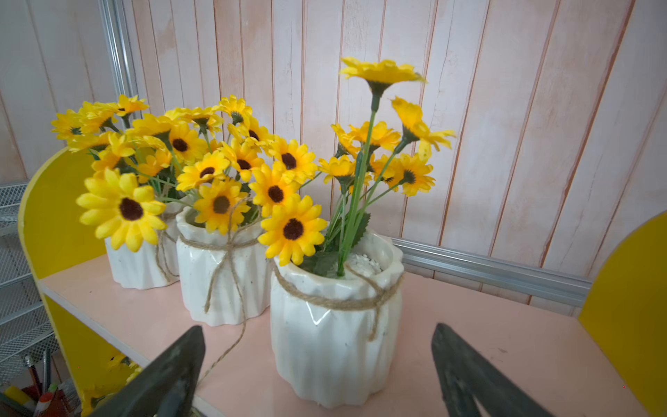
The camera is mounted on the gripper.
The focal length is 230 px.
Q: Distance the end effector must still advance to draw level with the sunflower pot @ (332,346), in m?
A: ~0.019 m
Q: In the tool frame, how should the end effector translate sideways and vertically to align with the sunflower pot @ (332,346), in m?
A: right: 0.006 m and down: 0.033 m
